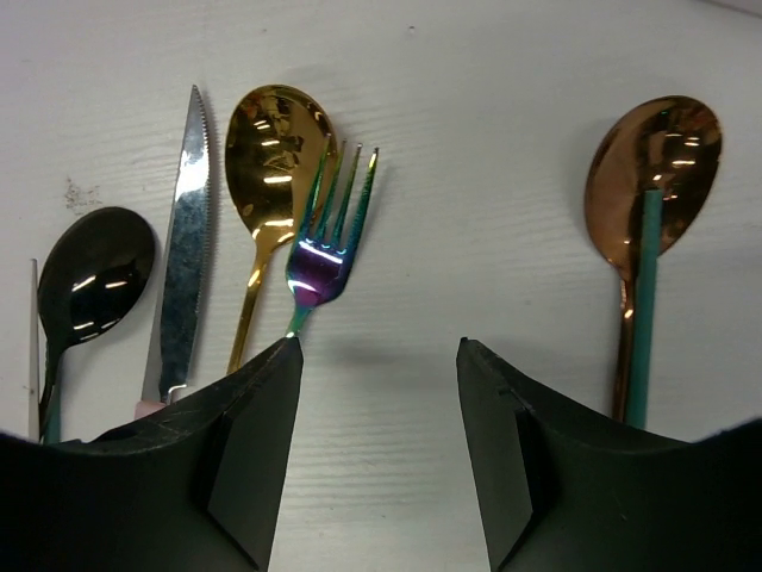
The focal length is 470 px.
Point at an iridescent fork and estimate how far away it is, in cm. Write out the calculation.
Location: (318, 267)
Edges: (297, 232), (356, 249)
Apparent size = √((356 − 297)² + (249 − 232)²) = 61 px
Physical size ≈ 2.2 cm
Distance from the camera = focal length × physical size ÷ apparent size = 470 × 2.2 ÷ 61 = 17.0 cm
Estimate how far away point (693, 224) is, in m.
0.158
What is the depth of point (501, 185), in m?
0.164
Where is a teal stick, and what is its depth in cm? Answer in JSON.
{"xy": [636, 411], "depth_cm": 16.2}
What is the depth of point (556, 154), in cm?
16.1
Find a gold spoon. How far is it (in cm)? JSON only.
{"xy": [664, 145], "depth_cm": 13.7}
